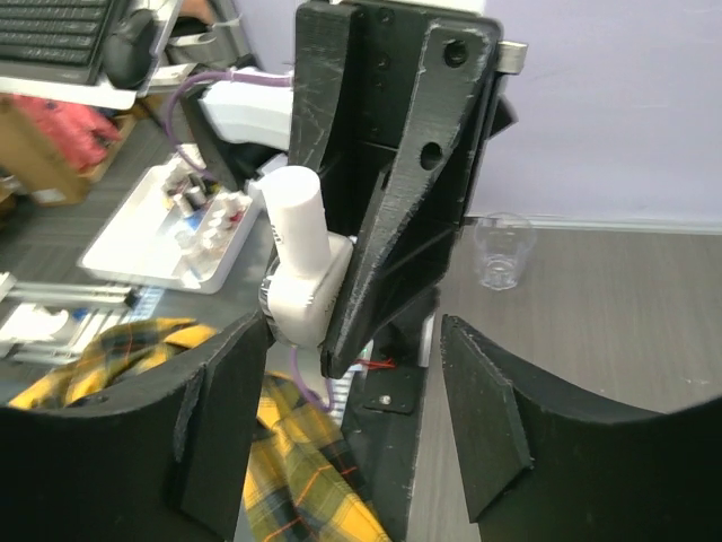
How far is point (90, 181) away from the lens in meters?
2.41

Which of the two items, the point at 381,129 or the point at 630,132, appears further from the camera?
the point at 630,132

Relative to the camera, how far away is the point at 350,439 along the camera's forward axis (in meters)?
0.55

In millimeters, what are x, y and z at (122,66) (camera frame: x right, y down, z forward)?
(-272, -231, 495)

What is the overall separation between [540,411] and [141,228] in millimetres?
864

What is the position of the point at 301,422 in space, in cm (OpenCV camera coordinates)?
(-7.4, 18.5, 53.7)

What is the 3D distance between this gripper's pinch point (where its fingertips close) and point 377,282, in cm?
1.6

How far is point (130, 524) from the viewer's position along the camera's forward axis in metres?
0.07

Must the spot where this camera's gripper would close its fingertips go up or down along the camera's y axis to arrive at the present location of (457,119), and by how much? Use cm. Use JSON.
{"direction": "up", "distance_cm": 6.7}

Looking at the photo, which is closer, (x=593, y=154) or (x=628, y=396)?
(x=628, y=396)

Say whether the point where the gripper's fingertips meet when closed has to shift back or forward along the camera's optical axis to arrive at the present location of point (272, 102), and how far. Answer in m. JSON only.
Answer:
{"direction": "forward", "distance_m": 0.219}

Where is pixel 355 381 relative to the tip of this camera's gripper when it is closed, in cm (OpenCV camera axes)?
(-0.6, 13.1, 44.6)

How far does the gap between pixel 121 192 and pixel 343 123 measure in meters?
2.54

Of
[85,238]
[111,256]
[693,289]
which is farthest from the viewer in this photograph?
[85,238]

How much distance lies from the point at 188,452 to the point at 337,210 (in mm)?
117

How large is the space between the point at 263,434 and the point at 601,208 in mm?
636

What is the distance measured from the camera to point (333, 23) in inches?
5.89

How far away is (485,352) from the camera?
10.5cm

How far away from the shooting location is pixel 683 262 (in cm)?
63.0

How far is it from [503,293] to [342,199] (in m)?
0.52

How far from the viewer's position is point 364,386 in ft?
1.93

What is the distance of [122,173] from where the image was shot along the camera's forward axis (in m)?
2.44

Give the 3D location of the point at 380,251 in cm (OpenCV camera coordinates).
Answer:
(0.6, -0.6, 14.8)

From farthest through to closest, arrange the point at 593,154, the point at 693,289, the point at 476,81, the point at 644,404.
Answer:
the point at 593,154 → the point at 693,289 → the point at 644,404 → the point at 476,81

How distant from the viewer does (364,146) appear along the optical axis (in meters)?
0.18

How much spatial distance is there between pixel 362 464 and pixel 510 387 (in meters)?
0.49

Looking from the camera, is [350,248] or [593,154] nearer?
[350,248]
